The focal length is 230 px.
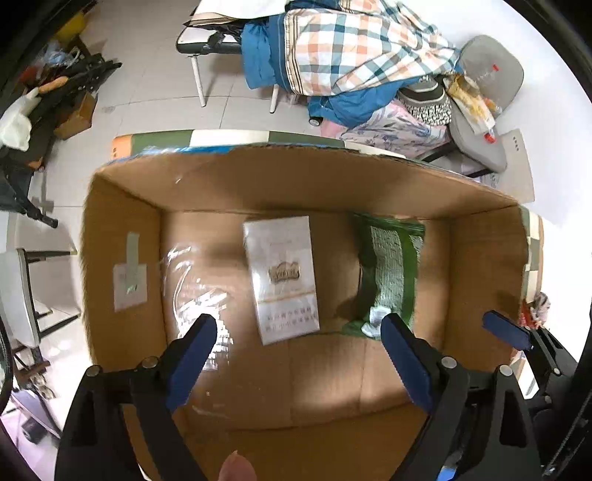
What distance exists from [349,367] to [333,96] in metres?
0.745

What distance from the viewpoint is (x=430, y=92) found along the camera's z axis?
0.514m

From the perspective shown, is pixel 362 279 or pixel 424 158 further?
pixel 424 158

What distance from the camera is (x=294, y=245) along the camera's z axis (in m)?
0.184

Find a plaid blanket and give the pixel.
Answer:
[355, 48]

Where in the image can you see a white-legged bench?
(200,48)

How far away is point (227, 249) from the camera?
19.0cm

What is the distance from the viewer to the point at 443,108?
586 millimetres

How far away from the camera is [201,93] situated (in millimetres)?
761

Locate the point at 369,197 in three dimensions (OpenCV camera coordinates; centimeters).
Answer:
(5.4, -4.4, 16.0)

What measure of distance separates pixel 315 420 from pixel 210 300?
175 mm

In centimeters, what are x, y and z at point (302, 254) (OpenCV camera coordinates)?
(0.4, -0.2, 18.6)

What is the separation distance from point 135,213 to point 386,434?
316mm

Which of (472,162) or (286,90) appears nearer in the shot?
(286,90)

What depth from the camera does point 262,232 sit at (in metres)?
0.178

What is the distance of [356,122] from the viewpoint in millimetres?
688

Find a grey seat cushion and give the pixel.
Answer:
(488,67)

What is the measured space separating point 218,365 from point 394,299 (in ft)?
0.554

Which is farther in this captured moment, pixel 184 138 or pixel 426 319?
pixel 426 319

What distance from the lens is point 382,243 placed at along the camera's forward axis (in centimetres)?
17.7
